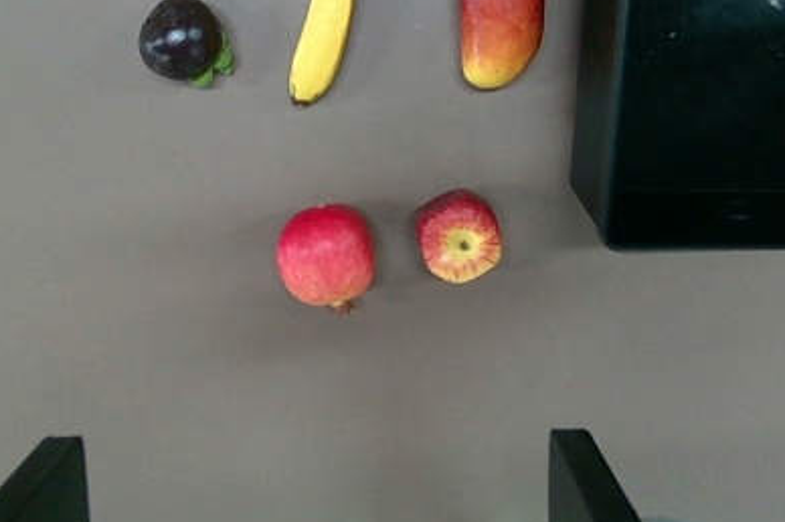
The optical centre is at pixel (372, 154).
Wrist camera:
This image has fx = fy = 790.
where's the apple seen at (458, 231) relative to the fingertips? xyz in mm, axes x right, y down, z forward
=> (74, -5, 420)
